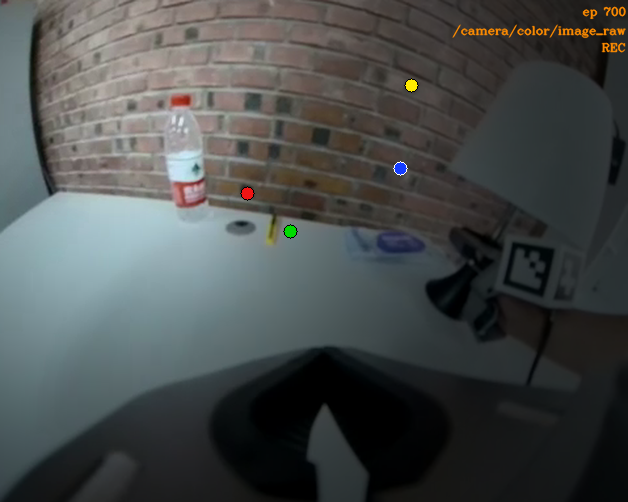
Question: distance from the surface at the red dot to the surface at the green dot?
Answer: about 24.7 cm

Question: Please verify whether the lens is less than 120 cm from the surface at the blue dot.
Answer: yep

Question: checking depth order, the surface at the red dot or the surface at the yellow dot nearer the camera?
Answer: the surface at the yellow dot

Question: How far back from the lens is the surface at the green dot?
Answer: about 39.4 cm

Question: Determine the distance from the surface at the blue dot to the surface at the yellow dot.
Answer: about 21.5 cm

